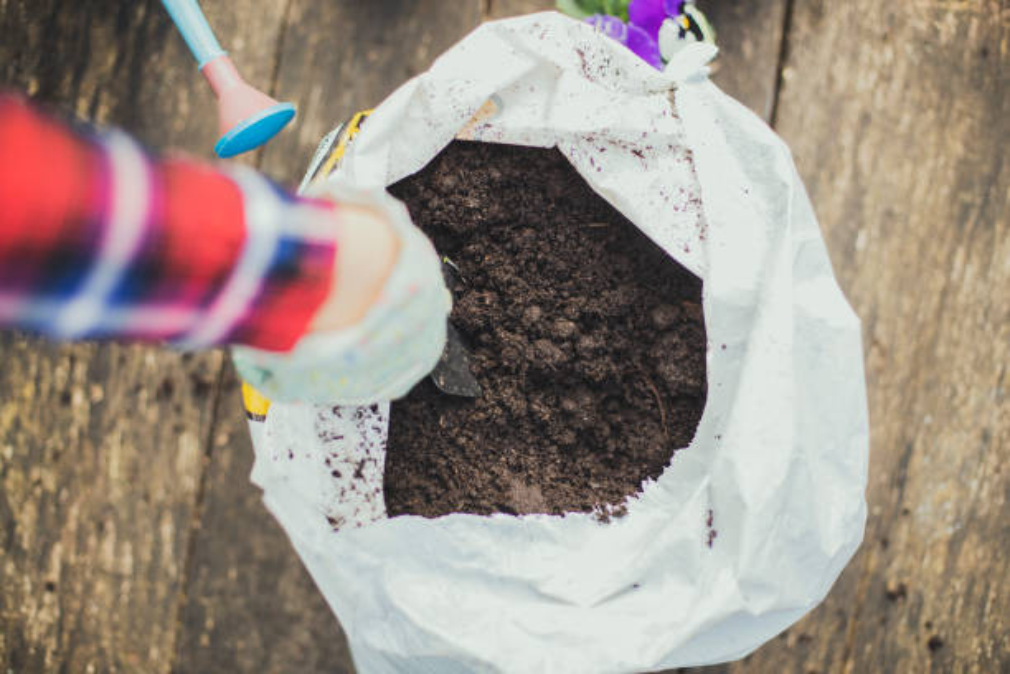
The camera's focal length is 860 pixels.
**Depth to the gardening glove, please. A rough figure will do. Reply in plain English.**
In camera coordinates, the gardening glove has a depth of 491 millimetres.

**Find the real distance, not the image one, between the watering can spout at (243, 109) and the gardening glove at (372, 337). A rough figure will do. Reply in plain English.**
The direct distance between the watering can spout at (243, 109) and the gardening glove at (372, 337) works out to 325 millimetres.

**is the watering can spout at (243, 109) further away than 330 millimetres from cam
Answer yes or no.**
yes

**Is the surface at (476, 172) farther from the camera than the surface at (195, 200)? Answer yes or no.**
yes

**What's the extra depth of the surface at (893, 339) beyond the surface at (585, 517)? A rough figure will do. Reply in plain English.**
With the surface at (585, 517) set to zero depth, the surface at (893, 339) sits at 171 millimetres.

**The surface at (893, 339) is how far from the surface at (476, 172)? A rough figure will do. Reply in plain English.**
A string stretched from the surface at (476, 172) to the surface at (893, 339) would measure 477 millimetres.

**What is the true 3D distance from the surface at (195, 200) to the surface at (585, 517)? A rough figure will do. Reply in plain English.**
The distance of the surface at (195, 200) from the surface at (585, 517) is about 424 millimetres.

